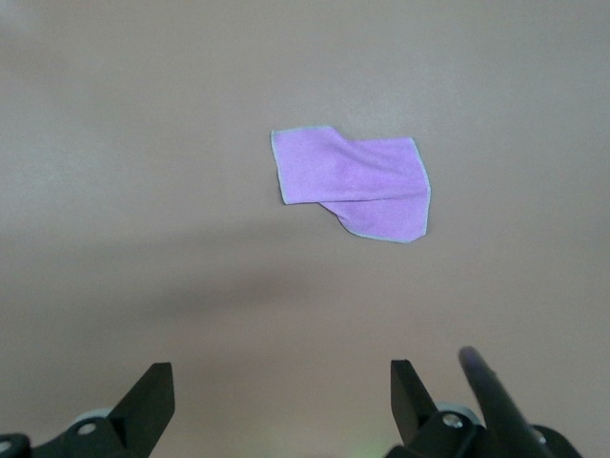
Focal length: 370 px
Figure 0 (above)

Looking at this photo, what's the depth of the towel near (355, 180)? The depth is 595 mm.
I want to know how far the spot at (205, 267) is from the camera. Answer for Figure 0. That's 624 mm.
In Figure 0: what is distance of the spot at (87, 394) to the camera It's about 661 mm away.
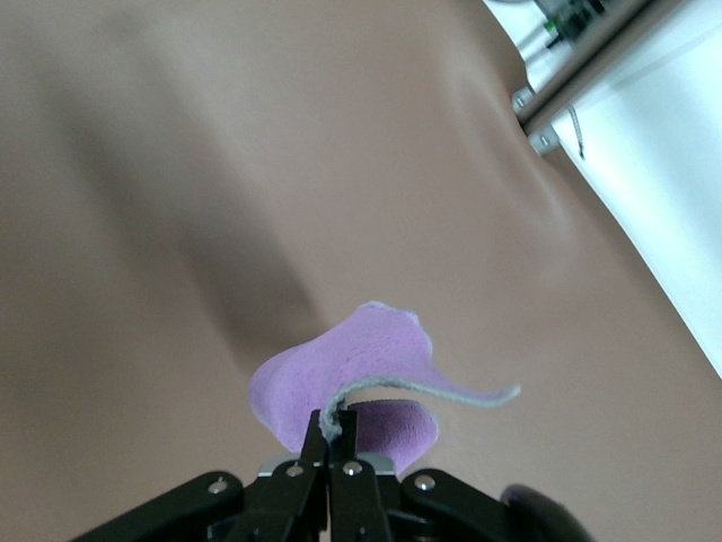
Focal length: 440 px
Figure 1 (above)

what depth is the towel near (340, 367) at The depth is 170 mm.
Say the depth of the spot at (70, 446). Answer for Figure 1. Somewhere near 458 mm.
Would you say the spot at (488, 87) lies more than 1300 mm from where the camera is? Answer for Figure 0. no
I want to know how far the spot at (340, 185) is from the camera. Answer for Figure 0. 596 mm or so.
